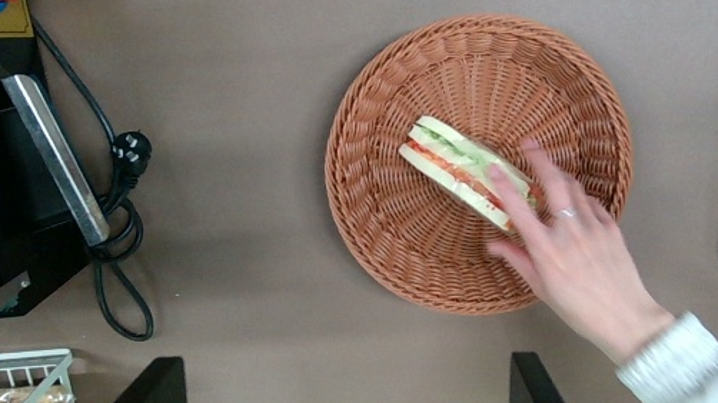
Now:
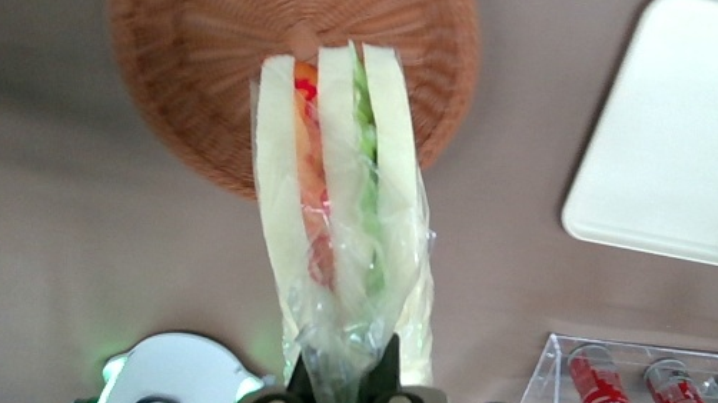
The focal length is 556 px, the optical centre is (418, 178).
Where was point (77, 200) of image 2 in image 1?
[297, 360]
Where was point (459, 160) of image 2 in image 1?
[624, 230]
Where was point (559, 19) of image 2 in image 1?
[678, 86]
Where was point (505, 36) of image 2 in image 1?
[636, 113]
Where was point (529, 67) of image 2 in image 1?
[664, 133]
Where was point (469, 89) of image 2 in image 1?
[629, 163]
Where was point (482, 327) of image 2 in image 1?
hidden
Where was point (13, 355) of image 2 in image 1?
out of view
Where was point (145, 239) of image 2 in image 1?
[359, 381]
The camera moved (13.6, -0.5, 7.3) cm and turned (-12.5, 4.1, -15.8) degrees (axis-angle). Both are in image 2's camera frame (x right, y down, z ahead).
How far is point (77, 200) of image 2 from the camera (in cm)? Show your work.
In image 1: (297, 360)
Lens distortion: small
With the camera's turn undone = (297, 360) rotated by (12.5, -4.1, 15.8) degrees = (232, 193)
Parallax in x = 232 - 77 = 155 px
Pixels from centre = 232 - 418 = -186 px
Depth = (focal length × move right - pixels from centre × move ahead) / parallax = (556 × 13.6 - (-186) × 7.3) / 155 = (7561.6 - (-1357.8)) / 155 = 8919.4 / 155 = 57.5 cm
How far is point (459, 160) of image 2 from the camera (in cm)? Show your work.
In image 1: (624, 230)
Lens distortion: small
With the camera's turn undone = (624, 230) rotated by (12.5, -4.1, 15.8) degrees = (574, 157)
Parallax in x = 574 - 459 = 115 px
Pixels from centre = 574 - 418 = 156 px
Depth = (focal length × move right - pixels from centre × move ahead) / parallax = (556 × 13.6 - 156 × 7.3) / 115 = (7561.6 - 1138.8) / 115 = 6422.8 / 115 = 55.9 cm
